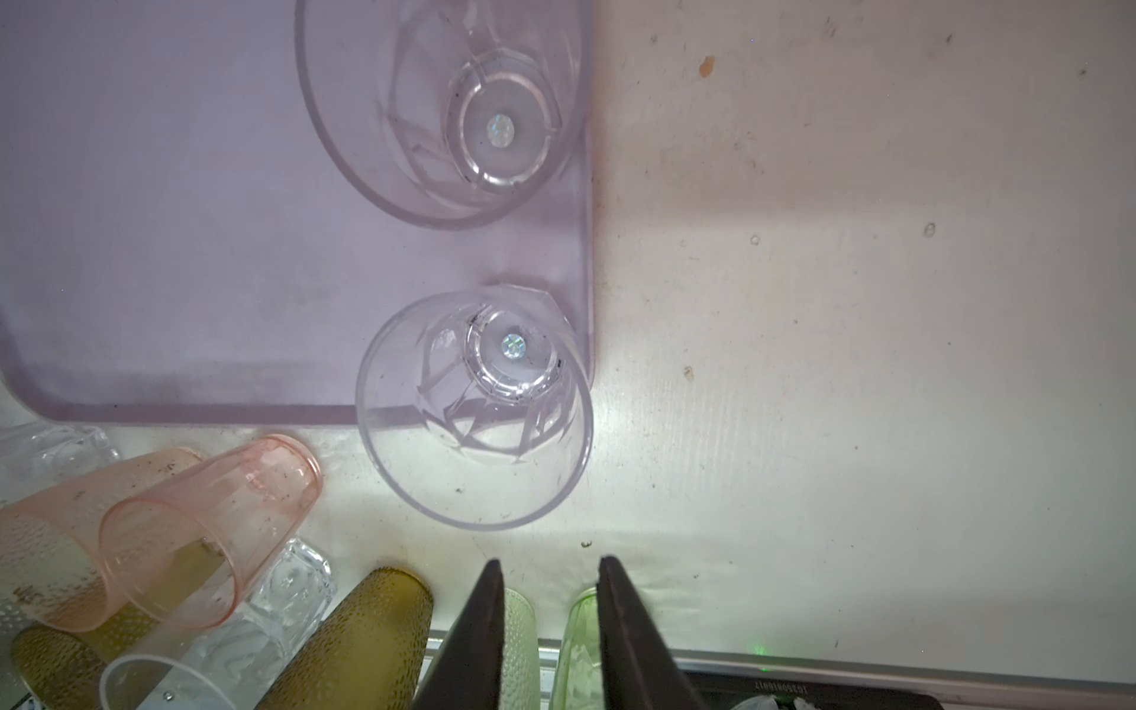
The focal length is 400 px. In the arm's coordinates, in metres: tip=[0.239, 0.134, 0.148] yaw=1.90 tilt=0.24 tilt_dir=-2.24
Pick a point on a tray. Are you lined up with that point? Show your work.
Tray: at (207, 274)
Going straight down, the gripper lands at: (559, 470)
Offset right in the picture ≈ -0.213 m
Offset up in the picture ≈ 0.056 m
Picture right, in the arm's axes = (cos(yaw), sin(yaw)) = (cos(1.90), sin(1.90)) = (-0.323, 0.946)
Picture up, in the arm's axes = (-sin(yaw), cos(yaw)) = (-0.946, -0.323)
Move = offset right × picture right + offset up × picture up = -0.213 × (-0.323, 0.946) + 0.056 × (-0.946, -0.323) = (0.016, -0.220) m
Target = tip + move = (0.239, 0.134) + (0.016, -0.220) = (0.255, -0.086) m
Length of the move = √(0.016² + (-0.220)²) = 0.221 m
Lined up (within 0.02 m)? 0.221 ≥ 0.02, so no
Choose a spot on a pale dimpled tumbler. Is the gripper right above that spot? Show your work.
Pale dimpled tumbler: at (231, 506)
Going straight down, the gripper lands at: (559, 470)
Offset right in the picture ≈ -0.166 m
Offset up in the picture ≈ -0.047 m
Picture right, in the arm's axes = (cos(yaw), sin(yaw)) = (cos(1.90), sin(1.90)) = (-0.323, 0.946)
Picture up, in the arm's axes = (-sin(yaw), cos(yaw)) = (-0.946, -0.323)
Move = offset right × picture right + offset up × picture up = -0.166 × (-0.323, 0.946) + (-0.047) × (-0.946, -0.323) = (0.098, -0.142) m
Target = tip + move = (0.239, 0.134) + (0.098, -0.142) = (0.337, -0.008) m
Length of the move = √(0.098² + (-0.142)²) = 0.173 m
Lined up (within 0.02 m)? 0.173 ≥ 0.02, so no
